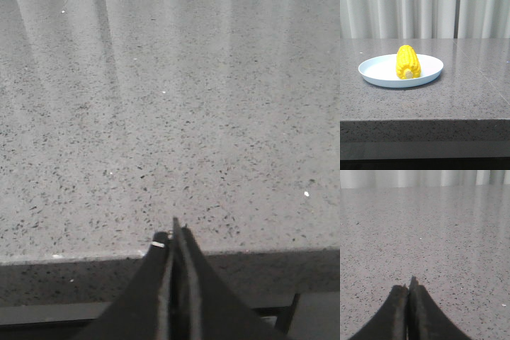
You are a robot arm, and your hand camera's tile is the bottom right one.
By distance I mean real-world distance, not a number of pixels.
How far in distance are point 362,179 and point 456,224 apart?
1.371 ft

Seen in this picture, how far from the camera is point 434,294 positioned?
253 mm

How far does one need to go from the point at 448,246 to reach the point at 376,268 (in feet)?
0.38

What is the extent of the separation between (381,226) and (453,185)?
39.3cm

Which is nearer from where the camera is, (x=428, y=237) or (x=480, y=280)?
(x=480, y=280)

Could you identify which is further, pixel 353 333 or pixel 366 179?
pixel 366 179

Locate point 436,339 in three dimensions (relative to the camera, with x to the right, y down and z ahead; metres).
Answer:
(0.003, 0.025, 0.073)

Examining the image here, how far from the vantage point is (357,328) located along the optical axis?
0.21 metres

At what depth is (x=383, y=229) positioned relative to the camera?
41.8 centimetres

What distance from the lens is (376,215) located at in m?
0.49

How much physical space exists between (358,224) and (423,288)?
1.156 ft

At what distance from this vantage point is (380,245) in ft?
1.18

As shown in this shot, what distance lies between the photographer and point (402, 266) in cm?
30.3

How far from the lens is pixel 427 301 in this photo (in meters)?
0.10

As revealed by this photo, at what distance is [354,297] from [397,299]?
161 mm

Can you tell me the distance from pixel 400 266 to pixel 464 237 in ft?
0.44

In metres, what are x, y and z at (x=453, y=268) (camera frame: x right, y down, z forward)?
(0.035, 0.017, 0.300)

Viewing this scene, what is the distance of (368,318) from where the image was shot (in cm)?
22.0

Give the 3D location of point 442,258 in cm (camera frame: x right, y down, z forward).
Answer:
(2.4, 0.5, 32.2)

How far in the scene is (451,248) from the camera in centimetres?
35.0

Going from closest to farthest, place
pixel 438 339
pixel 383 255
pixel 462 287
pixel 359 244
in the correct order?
pixel 438 339
pixel 462 287
pixel 383 255
pixel 359 244

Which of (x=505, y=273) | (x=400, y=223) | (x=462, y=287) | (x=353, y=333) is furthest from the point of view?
(x=400, y=223)

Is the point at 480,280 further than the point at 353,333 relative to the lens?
Yes
